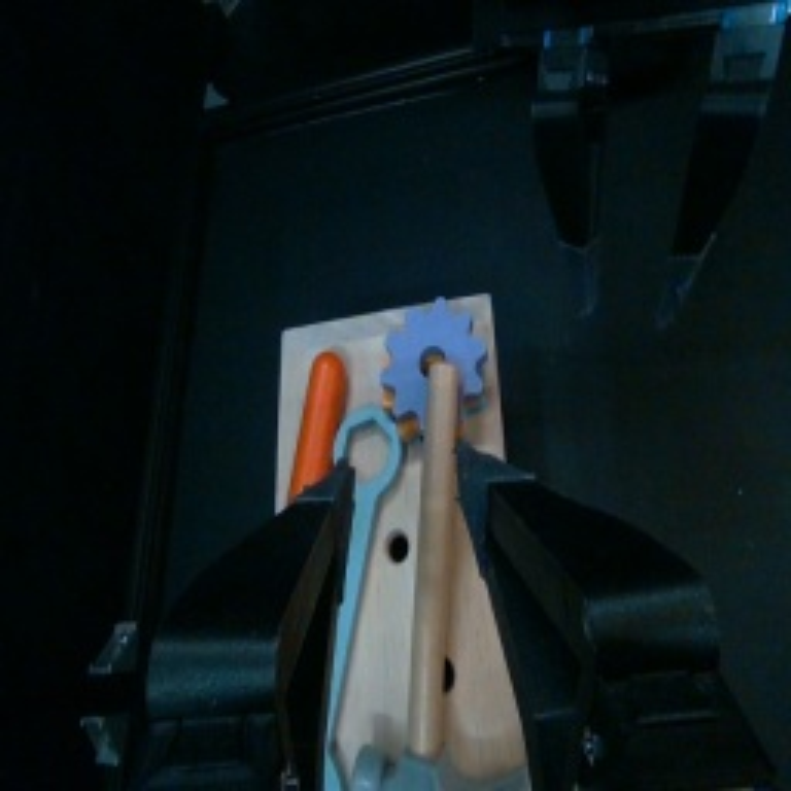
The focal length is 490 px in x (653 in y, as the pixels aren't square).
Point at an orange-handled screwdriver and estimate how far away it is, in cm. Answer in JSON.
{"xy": [329, 384], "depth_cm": 26.8}
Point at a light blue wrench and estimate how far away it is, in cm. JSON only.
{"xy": [366, 492], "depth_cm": 25.2}
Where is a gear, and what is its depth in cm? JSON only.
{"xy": [446, 329], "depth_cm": 24.8}
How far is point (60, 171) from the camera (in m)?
0.368
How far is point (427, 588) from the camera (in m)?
0.215
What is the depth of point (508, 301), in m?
0.410
